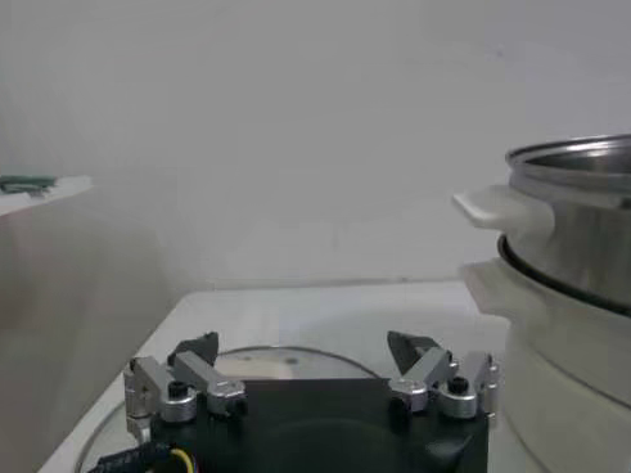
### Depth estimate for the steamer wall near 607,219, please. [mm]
around 229 millimetres

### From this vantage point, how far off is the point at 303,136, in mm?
around 628 millimetres

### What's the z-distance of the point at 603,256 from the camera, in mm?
around 235 millimetres

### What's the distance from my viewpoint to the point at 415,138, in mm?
around 623 millimetres

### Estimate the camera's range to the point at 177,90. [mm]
around 617 millimetres

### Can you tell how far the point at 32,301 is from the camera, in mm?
around 723 millimetres

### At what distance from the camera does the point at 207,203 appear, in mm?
around 663 millimetres

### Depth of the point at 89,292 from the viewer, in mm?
around 714 millimetres

